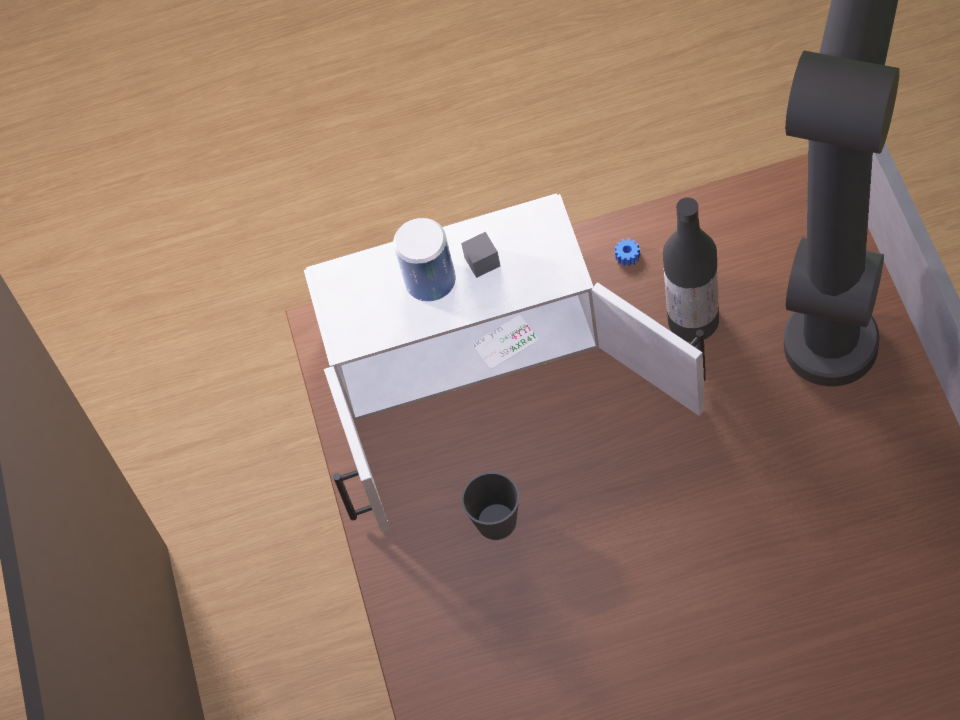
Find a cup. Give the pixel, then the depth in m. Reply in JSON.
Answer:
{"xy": [492, 504], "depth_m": 2.876}

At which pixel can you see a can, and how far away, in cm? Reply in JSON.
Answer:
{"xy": [424, 259], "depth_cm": 276.8}

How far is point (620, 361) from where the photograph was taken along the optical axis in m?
2.966

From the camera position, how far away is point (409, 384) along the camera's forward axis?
2.986 meters

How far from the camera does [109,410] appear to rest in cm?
379.5

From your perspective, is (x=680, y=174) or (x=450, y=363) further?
(x=680, y=174)

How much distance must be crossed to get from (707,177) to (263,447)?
3.273 ft

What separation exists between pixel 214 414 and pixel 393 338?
1005 mm

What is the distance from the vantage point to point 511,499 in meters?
2.843

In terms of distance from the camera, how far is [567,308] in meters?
3.018

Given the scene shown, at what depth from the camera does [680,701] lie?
2704 mm

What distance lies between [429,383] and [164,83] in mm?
1451

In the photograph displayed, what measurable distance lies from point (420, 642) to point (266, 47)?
1773 mm

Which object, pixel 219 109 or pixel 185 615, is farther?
pixel 219 109

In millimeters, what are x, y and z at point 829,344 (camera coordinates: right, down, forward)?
(495, -22, 2859)

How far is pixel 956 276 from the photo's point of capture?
3720 millimetres

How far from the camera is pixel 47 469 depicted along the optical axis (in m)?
2.750

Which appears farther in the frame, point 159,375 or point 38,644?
point 159,375

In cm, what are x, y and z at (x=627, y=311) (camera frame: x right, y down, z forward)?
(20.6, -6.8, 281.6)
